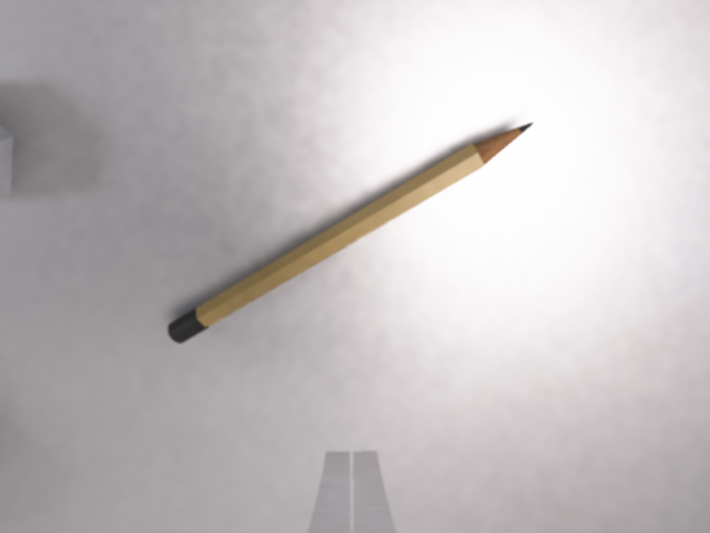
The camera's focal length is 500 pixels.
If I'm looking through this camera, how far away is the pencil near <344, 234>, in centimeters? Answer: 15.6 centimeters, roughly.
For this image, determine the depth of the point at <254, 383>. Report lengths in centimeters. Answer: It's about 19.5 centimeters away.
In this image, which is closer: the point at <252, 315> or the point at <212, 500>? Answer: Should be the point at <252, 315>.
Give an estimate of the distance between the point at <198, 387> and the pencil near <344, 234>. Report lengths in centimeters. Answer: Somewhere around 9.1 centimeters.
the depth at the point at <604, 60>, in centimeters? Answer: Estimated at 14.0 centimeters.
Estimate the camera's range to the point at <198, 387>. Report lengths in centimeters. Answer: About 19.6 centimeters.
how far away is the point at <278, 194> from the camera in this shot
Report lengths in centimeters. Answer: About 15.8 centimeters from the camera.
